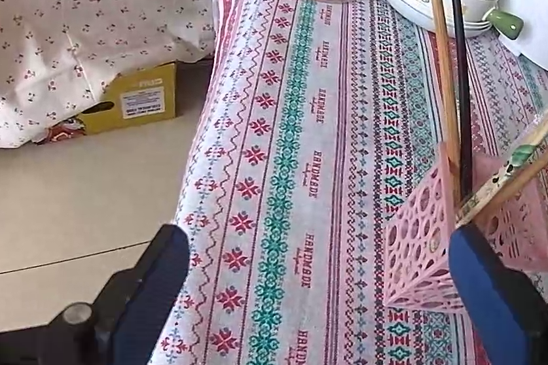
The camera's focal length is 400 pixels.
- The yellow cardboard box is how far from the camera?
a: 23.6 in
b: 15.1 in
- a
